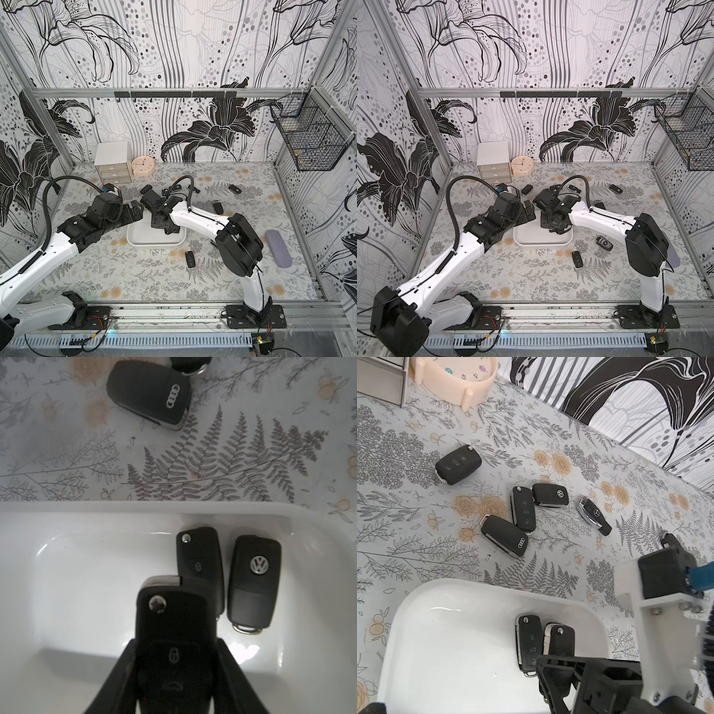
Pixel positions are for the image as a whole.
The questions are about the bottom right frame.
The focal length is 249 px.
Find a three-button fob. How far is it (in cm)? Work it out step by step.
Location: (523, 508)
Edges: (520, 486), (525, 532)
Apparent size = sqrt((525 - 520)**2 + (532 - 486)**2) = 46 px
True size ~ 6.5 cm
Depth = focal length * true size / apparent size = 249 * 6.5 / 46 = 35.2 cm
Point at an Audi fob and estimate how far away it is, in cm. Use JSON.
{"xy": [505, 535], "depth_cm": 33.2}
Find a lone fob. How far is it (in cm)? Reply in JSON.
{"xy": [458, 463], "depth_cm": 32.9}
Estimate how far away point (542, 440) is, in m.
0.435
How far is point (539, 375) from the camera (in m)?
0.453
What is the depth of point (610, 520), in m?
0.461
